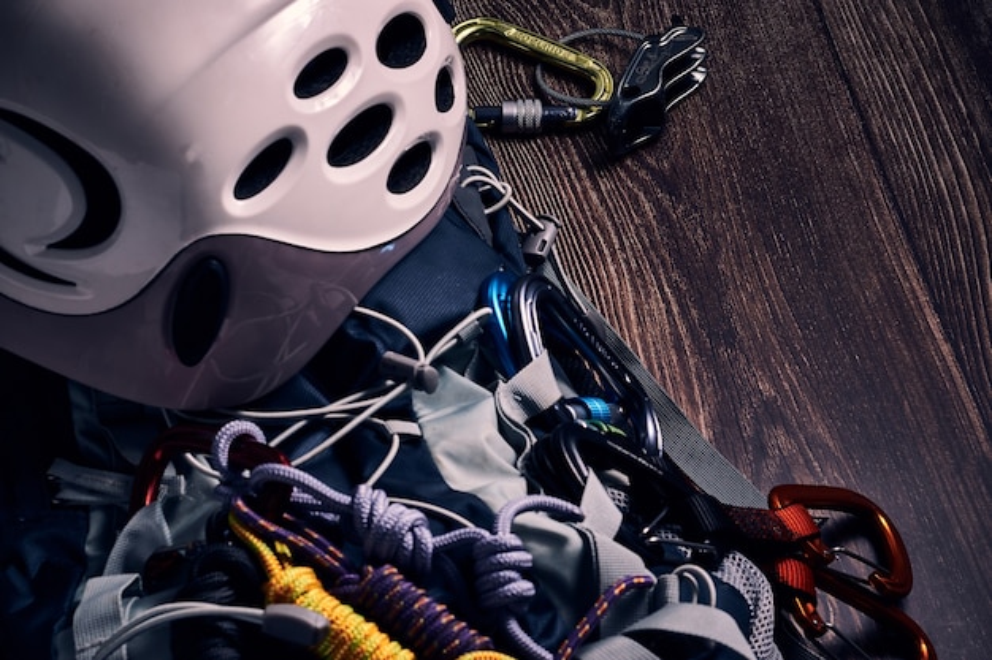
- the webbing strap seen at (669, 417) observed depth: 98.1cm
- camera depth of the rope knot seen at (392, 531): 76.4cm
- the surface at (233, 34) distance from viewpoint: 79.4cm
